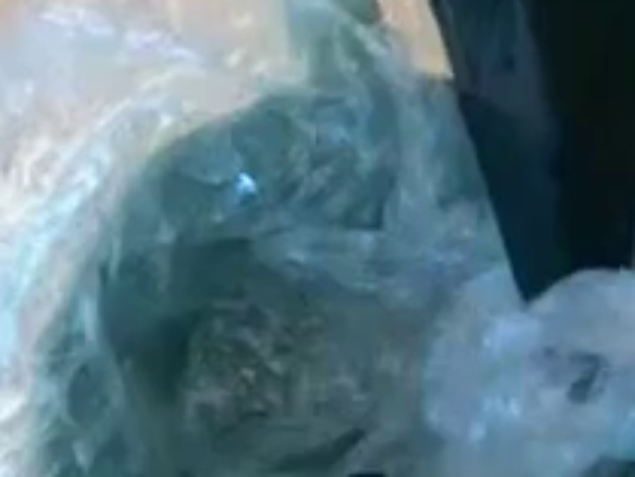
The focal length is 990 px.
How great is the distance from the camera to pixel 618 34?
8.9cm

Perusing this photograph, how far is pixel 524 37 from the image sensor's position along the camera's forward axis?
9.1cm

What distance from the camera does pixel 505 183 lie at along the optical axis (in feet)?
0.337

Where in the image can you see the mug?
(217, 372)

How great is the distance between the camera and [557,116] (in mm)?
93

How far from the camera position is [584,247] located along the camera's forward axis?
101 mm
